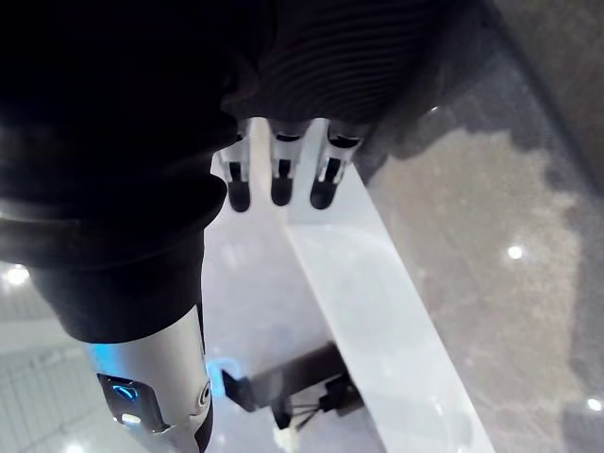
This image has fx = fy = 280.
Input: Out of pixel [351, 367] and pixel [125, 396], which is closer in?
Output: pixel [125, 396]
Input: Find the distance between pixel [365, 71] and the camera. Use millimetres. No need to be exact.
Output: 78 mm
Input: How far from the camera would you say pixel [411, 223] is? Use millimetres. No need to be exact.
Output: 134 mm
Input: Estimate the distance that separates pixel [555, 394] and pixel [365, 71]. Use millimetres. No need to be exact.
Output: 130 mm
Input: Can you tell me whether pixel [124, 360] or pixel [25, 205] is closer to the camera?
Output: pixel [25, 205]
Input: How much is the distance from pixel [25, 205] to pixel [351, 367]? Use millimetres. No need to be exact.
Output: 457 mm
